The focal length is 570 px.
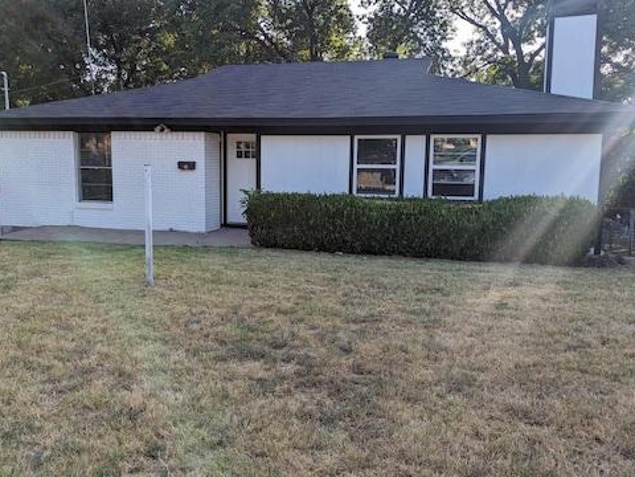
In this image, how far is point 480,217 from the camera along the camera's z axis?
30.2 feet

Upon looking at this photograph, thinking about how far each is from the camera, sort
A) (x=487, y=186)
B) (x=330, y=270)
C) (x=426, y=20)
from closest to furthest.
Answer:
(x=330, y=270)
(x=487, y=186)
(x=426, y=20)

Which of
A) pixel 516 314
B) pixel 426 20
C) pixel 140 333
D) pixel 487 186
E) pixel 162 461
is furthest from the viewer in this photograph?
pixel 426 20

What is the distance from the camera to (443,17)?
84.0ft

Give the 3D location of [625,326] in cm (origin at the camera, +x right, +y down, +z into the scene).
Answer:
(283, 81, 547)

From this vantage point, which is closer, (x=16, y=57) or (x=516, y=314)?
(x=516, y=314)

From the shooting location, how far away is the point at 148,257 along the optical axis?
6.55 meters

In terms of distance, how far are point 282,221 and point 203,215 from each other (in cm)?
239

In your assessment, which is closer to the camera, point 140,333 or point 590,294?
point 140,333

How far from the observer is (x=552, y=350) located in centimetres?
473

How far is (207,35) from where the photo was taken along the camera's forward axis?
22.6 meters

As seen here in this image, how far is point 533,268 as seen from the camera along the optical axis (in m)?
8.70

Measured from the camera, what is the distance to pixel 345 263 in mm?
8528

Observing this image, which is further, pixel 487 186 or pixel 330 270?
pixel 487 186

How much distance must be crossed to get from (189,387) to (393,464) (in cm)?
151

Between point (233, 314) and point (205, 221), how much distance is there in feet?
20.5

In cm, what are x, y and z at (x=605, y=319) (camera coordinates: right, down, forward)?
(277, 78, 569)

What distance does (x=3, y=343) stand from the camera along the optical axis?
452 cm

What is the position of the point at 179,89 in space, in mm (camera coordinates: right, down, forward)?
(-3268, -3515, 13305)

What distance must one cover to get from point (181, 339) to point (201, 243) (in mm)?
5711

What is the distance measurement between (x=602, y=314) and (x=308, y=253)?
4668mm

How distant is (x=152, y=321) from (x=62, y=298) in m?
1.42

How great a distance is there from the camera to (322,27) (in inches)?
948
